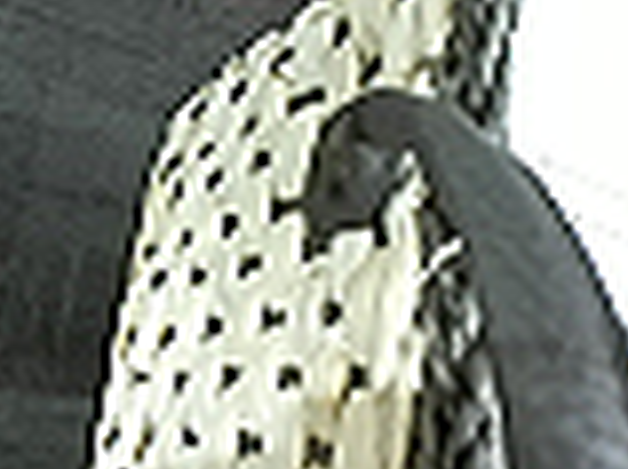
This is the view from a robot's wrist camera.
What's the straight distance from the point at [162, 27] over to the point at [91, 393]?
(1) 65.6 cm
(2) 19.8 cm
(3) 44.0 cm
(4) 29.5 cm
3
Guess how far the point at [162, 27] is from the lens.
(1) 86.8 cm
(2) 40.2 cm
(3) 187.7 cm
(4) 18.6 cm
1
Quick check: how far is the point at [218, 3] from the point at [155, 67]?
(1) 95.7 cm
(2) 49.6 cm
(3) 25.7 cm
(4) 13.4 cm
4
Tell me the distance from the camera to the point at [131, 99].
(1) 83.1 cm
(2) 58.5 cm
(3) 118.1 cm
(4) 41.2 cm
1
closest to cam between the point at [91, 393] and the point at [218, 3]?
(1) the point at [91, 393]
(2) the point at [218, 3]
1
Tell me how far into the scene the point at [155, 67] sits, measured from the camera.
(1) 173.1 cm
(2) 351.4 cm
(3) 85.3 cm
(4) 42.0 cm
3
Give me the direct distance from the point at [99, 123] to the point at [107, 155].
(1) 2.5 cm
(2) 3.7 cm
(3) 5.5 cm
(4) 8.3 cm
2
